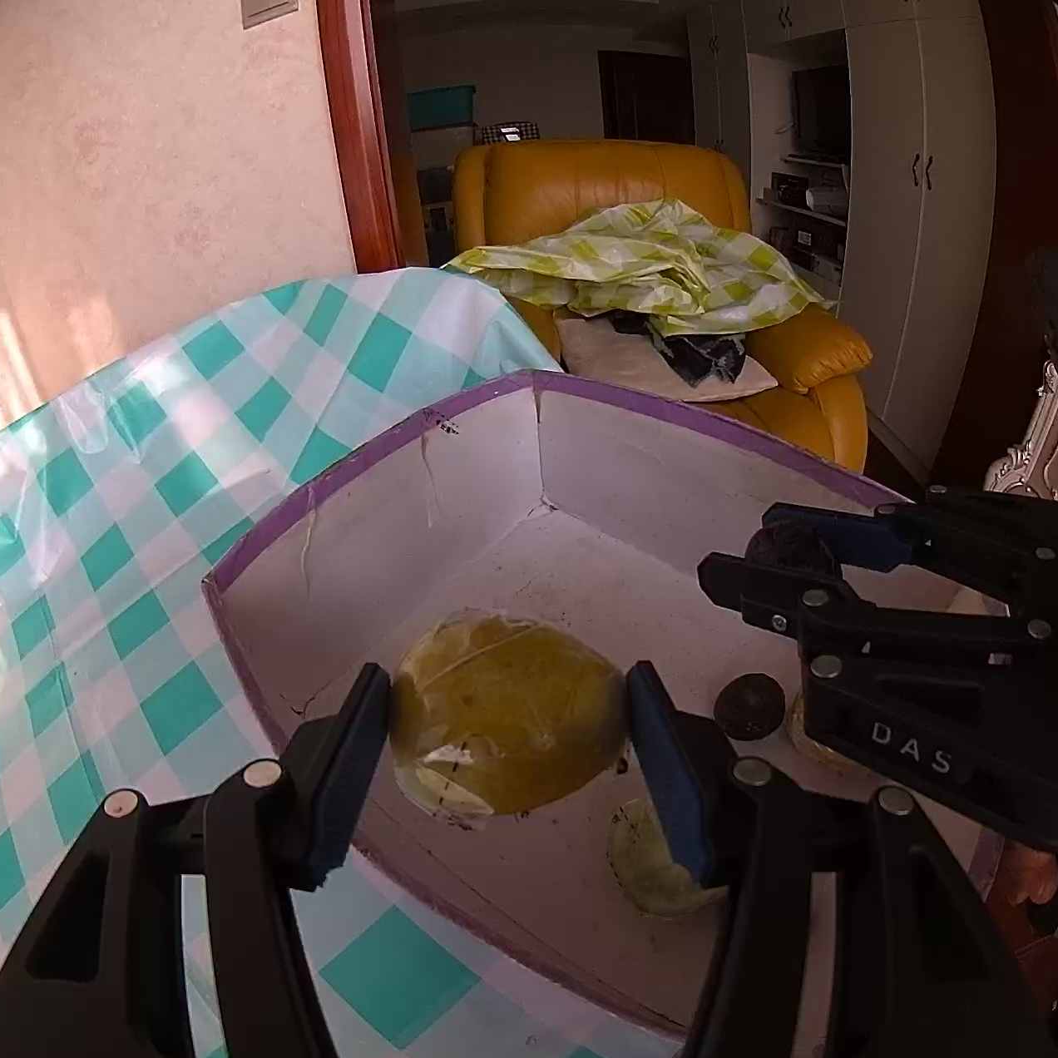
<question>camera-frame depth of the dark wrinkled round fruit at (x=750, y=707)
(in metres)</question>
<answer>0.233 m</answer>
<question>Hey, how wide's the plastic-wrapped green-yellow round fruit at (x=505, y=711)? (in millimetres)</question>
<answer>52 mm</answer>
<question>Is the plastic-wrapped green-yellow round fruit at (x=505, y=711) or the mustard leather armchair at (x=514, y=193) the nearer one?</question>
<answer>The plastic-wrapped green-yellow round fruit</answer>
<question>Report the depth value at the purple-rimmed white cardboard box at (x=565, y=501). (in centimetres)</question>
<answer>37.8 cm</answer>
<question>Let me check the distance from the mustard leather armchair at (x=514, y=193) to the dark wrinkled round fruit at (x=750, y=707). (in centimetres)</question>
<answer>133.2 cm</answer>
